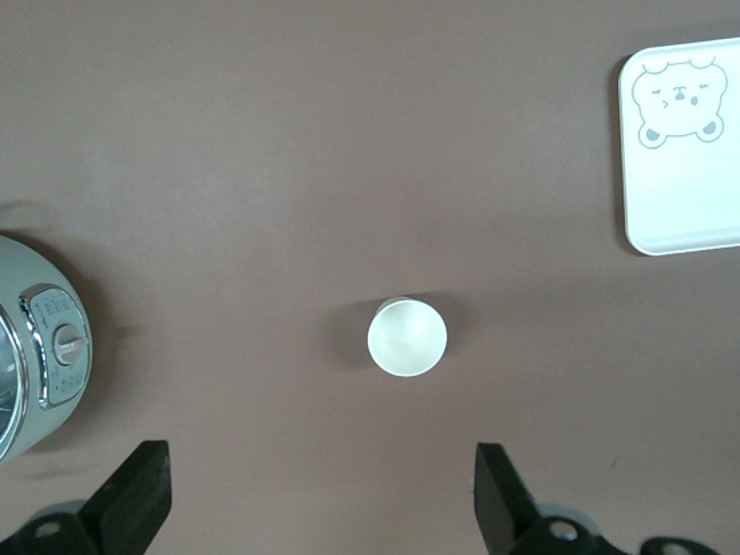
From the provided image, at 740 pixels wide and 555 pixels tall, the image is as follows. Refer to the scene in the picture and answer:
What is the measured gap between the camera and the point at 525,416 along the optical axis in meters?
0.611

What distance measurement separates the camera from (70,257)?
0.571 metres

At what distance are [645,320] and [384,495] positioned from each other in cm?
36.6

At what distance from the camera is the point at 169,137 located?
21.92 inches

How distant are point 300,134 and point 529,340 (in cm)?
34.6

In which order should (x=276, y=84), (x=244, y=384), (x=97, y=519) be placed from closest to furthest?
(x=97, y=519) → (x=276, y=84) → (x=244, y=384)

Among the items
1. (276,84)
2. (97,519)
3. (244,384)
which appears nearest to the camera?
(97,519)

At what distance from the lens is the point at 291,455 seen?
24.01 inches

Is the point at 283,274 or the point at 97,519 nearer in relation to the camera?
the point at 97,519

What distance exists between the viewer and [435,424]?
609mm

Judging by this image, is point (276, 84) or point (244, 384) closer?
point (276, 84)

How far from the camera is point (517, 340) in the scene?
0.599 m

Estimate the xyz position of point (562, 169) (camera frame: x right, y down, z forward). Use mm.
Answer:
(212, -119, 574)

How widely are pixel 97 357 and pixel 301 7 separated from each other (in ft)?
1.486

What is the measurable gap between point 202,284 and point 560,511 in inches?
19.74

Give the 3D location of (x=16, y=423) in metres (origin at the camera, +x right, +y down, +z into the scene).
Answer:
(-0.325, 0.134, 0.465)

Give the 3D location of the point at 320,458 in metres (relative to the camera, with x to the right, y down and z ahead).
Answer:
(-0.059, 0.213, 0.611)

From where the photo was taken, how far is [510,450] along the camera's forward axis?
0.616 meters

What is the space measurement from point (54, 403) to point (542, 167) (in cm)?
56.6

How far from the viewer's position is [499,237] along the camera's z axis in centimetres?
58.2

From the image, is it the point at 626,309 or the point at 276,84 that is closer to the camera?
the point at 276,84

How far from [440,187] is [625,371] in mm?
303

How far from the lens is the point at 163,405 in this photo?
1.961ft
